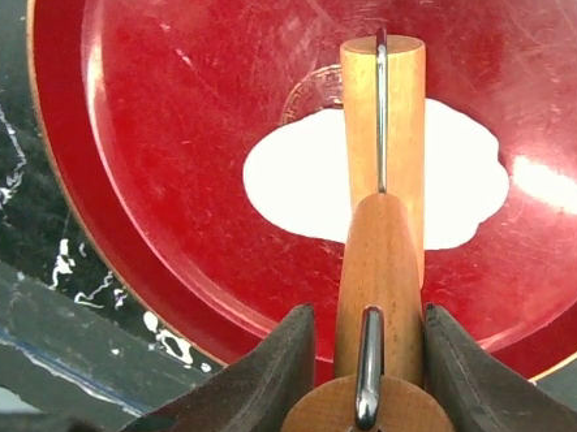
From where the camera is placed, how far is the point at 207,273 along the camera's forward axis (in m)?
0.339

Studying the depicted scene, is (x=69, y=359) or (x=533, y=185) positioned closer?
(x=533, y=185)

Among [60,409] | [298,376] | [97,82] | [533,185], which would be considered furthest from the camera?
[60,409]

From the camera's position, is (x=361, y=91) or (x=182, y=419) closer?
(x=182, y=419)

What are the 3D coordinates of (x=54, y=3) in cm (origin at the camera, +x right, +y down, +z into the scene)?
(-10.3, -9.5, 27.6)

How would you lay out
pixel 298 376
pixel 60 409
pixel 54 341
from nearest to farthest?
pixel 298 376 < pixel 54 341 < pixel 60 409

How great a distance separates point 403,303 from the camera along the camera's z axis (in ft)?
0.466

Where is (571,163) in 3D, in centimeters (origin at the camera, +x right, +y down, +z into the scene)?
(12.8, -2.4, 24.0)

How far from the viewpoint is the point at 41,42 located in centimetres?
28.1

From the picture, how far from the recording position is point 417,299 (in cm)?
14.9

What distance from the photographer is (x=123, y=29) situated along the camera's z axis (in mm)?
288

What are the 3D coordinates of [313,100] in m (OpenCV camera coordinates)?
(0.013, -0.054, 0.271)

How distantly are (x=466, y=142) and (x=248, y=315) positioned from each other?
0.548ft

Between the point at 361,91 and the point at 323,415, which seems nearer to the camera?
the point at 323,415

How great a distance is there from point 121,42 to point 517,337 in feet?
0.823

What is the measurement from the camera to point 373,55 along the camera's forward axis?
0.647 ft

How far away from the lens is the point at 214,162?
0.303 m

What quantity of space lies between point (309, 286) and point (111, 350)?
16.3 centimetres

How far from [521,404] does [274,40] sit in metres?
0.220

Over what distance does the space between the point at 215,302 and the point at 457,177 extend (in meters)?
0.165

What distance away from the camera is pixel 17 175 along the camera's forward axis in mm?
356

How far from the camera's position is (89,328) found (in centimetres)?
39.8

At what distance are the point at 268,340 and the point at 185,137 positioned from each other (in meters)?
0.205
